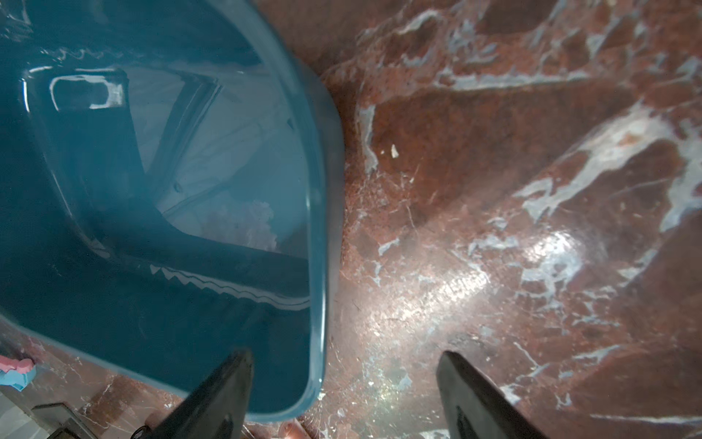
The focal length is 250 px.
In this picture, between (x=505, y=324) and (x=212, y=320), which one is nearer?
(x=505, y=324)

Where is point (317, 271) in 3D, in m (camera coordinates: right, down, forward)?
(-0.008, 0.015, 0.077)

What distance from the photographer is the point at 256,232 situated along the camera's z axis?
0.162 meters

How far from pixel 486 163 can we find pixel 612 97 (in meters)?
0.045

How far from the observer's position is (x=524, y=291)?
0.128 metres

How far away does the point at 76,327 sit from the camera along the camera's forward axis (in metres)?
0.158

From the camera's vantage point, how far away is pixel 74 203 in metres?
0.192

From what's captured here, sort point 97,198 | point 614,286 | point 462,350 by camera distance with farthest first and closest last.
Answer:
1. point 97,198
2. point 462,350
3. point 614,286

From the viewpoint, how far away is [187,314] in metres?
0.167

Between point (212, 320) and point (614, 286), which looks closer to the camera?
point (614, 286)

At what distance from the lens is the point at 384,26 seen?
10.3 cm

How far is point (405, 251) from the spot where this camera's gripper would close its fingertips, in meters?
0.065

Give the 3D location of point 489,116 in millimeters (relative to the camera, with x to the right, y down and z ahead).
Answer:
(62, -42, 105)

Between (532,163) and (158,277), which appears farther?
(158,277)

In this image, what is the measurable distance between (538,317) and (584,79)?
10.6 cm

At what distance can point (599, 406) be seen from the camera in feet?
0.462

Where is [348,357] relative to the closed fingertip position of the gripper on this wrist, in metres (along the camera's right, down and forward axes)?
(0.004, 0.044, 0.087)

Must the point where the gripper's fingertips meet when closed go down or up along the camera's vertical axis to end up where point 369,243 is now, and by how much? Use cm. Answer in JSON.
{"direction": "up", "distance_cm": 3.8}

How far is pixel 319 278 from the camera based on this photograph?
0.255 feet

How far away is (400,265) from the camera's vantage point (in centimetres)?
14.3

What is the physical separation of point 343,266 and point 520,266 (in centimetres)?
9.4

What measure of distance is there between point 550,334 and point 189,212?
230 mm

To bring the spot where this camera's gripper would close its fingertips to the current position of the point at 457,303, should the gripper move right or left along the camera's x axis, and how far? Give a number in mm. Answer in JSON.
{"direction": "right", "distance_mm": 66}

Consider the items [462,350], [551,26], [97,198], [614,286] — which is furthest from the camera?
[97,198]

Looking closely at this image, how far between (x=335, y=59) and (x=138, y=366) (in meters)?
0.186

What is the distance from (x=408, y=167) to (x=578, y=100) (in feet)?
0.221

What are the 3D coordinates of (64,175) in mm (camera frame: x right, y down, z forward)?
(-207, -31, 183)
